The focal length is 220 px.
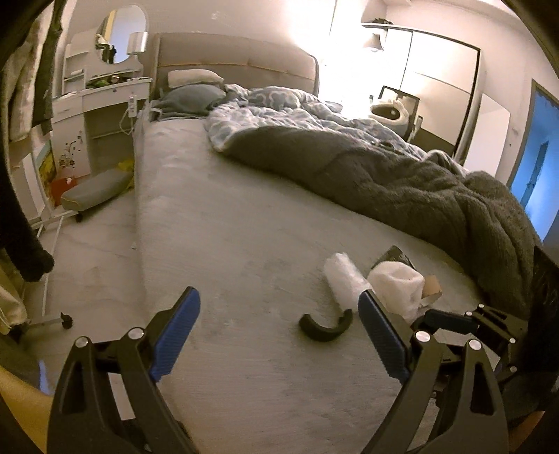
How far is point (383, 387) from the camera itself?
0.447 ft

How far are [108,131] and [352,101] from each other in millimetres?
2282

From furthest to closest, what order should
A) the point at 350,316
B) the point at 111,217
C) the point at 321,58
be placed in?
the point at 321,58, the point at 111,217, the point at 350,316

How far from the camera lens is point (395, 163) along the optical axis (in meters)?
0.419

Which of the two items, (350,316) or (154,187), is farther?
(154,187)

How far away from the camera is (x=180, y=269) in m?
0.221

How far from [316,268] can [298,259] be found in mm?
24

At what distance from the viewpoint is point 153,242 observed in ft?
0.840

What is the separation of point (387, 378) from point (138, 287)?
2.475ft

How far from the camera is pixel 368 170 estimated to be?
380mm

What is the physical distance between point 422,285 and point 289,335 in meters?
0.145

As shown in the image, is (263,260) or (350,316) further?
(263,260)

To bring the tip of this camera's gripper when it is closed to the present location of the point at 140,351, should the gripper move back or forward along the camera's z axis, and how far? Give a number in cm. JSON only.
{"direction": "back", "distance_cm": 7.0}

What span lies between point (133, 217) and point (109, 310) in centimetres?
52.2

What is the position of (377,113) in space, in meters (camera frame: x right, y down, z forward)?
(0.889, -1.052, 1.552)

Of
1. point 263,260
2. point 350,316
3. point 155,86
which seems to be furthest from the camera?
point 155,86

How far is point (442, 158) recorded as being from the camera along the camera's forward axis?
0.629m

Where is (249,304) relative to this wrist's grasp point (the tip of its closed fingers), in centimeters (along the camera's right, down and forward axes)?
(-2.7, 3.5, 6.6)

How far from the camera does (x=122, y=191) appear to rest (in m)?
1.014

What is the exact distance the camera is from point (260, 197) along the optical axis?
0.354 meters

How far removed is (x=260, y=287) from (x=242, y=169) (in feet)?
0.964

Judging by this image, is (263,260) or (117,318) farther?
(117,318)

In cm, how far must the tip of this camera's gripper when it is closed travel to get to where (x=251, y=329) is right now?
7.4

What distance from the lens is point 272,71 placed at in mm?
1420

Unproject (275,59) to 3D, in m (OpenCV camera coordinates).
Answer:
(-0.018, -1.450, 1.378)

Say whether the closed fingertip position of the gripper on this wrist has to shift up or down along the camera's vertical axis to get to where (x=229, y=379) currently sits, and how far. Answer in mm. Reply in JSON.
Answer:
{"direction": "down", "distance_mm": 84}

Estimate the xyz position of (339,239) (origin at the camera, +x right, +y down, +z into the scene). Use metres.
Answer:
(0.087, 0.011, 0.298)
